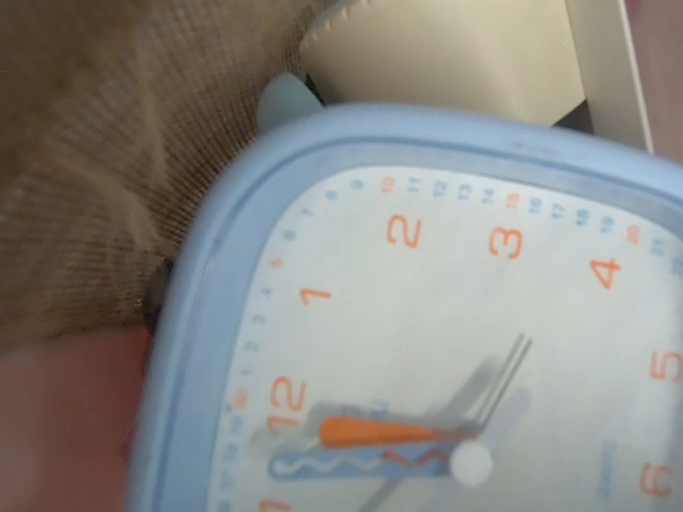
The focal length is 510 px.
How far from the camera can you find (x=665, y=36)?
0.364 feet

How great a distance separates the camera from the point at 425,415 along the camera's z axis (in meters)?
0.077

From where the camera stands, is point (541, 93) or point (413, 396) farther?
point (541, 93)

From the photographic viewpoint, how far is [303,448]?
7.9cm

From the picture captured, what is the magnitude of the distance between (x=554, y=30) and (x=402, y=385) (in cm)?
9.7

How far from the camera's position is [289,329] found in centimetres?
8.1

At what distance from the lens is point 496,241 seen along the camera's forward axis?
74 millimetres

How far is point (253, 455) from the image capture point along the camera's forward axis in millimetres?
80

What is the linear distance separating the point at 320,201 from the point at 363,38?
0.220 ft

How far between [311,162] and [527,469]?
0.172 ft

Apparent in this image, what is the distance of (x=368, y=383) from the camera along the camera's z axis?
0.258 ft

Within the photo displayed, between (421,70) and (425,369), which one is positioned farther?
(421,70)

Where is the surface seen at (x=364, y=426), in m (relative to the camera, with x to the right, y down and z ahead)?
(0.004, 0.023, 0.078)

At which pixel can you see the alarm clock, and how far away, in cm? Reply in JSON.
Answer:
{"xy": [466, 427], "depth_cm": 7.5}

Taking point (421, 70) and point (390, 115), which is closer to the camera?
point (390, 115)

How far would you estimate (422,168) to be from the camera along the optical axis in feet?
0.246

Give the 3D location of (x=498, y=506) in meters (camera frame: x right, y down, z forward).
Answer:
(0.023, 0.034, 0.074)

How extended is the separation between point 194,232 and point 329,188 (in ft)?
0.061
